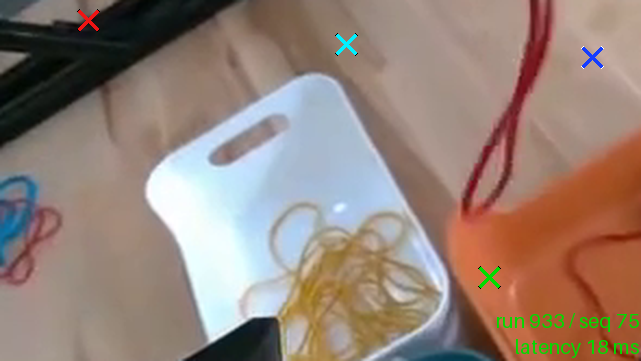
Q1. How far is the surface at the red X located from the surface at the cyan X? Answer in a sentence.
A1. The straight-line distance between the surface at the red X and the surface at the cyan X is 26.5 cm.

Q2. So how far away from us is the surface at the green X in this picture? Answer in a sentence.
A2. The distance between the lens and the surface at the green X is 38.8 cm.

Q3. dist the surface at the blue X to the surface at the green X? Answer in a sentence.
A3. The estimated distance from the surface at the green X to the surface at the blue X is 18.7 cm.

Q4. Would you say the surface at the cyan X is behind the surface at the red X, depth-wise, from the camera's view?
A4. no

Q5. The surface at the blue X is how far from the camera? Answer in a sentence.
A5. The depth of the surface at the blue X is 47.3 cm.

